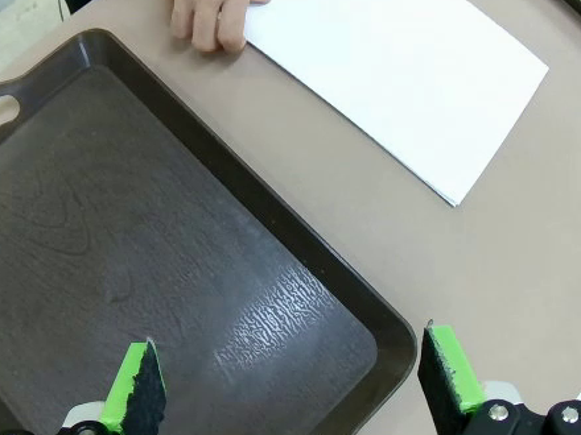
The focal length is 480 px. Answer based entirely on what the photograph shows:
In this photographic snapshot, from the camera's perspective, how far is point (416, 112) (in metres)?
0.41

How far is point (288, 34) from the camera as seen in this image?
42.1 cm

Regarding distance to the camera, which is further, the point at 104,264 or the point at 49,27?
the point at 49,27

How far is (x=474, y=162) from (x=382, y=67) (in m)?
0.12

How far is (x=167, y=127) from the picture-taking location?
38.0 cm

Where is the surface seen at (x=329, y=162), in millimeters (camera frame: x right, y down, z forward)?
(32, -45, 391)

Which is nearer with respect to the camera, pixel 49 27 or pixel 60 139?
pixel 60 139

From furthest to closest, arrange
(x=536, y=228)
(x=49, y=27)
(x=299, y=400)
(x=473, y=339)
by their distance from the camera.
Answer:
1. (x=49, y=27)
2. (x=536, y=228)
3. (x=473, y=339)
4. (x=299, y=400)

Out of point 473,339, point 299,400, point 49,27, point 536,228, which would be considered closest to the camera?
point 299,400

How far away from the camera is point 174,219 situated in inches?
14.23

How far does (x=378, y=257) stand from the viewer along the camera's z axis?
37.5 centimetres

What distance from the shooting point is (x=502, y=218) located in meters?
0.40

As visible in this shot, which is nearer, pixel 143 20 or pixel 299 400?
pixel 299 400

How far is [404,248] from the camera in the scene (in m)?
0.38

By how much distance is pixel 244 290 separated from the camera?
13.91 inches

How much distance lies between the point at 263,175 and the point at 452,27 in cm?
25.7

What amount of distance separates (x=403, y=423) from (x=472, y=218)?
180 mm

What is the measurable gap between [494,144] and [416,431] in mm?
262

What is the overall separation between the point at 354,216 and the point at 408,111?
0.371ft

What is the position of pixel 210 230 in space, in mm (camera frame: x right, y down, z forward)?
(-61, 10, 362)

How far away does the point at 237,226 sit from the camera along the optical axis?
0.36 meters

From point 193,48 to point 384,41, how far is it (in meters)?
0.18

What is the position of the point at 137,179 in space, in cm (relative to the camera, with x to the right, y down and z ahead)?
(-12.1, -3.0, 36.6)
